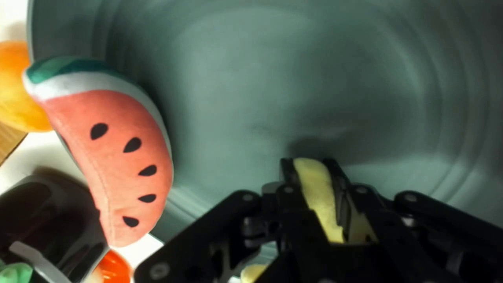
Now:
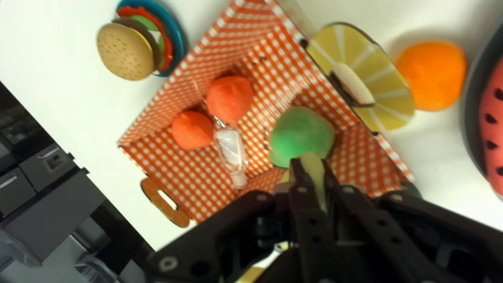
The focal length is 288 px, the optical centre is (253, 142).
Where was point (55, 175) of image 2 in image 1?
out of view
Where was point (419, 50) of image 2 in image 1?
out of view
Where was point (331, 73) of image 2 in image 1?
out of view
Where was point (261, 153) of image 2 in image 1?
out of view
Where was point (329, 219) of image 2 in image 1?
on the gripper
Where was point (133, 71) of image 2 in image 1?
out of view
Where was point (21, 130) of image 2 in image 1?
out of view
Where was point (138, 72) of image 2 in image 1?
out of view
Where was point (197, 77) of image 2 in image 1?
out of view
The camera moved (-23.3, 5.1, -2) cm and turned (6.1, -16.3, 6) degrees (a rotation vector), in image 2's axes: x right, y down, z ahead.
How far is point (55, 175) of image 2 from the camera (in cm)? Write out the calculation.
Same point in image 1: out of view, so can't triangulate
Depth ≈ 240.1 cm
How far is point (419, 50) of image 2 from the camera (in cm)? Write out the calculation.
Same point in image 1: out of view, so can't triangulate
Depth ≈ 22.7 cm
